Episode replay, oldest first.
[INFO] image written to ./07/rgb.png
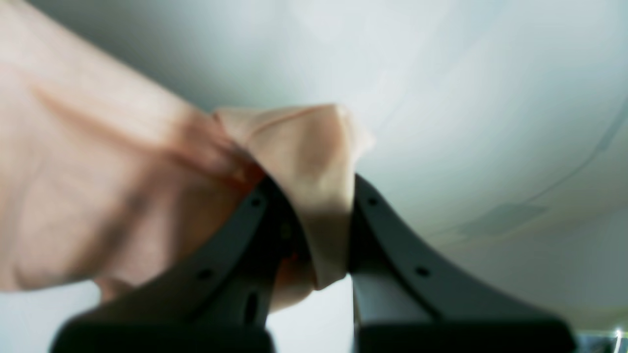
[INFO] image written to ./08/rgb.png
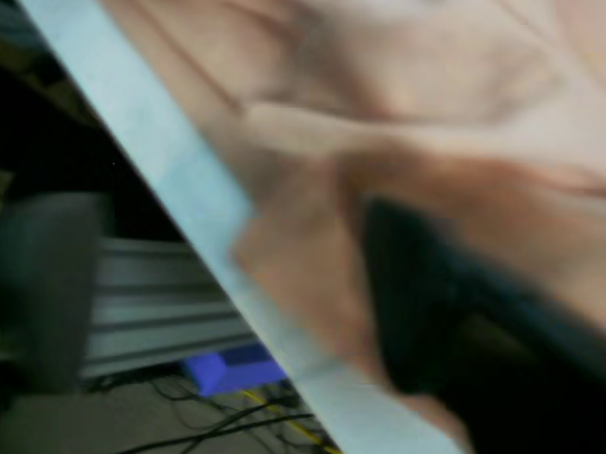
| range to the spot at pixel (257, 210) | 8.2 inches |
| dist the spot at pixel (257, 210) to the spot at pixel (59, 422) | 58.7 inches |
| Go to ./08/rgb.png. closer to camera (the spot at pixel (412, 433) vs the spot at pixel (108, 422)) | the spot at pixel (412, 433) |
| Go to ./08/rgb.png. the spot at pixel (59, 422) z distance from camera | 53.1 inches |
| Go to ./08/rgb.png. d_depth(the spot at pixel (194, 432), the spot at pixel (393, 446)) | 36.8 inches |
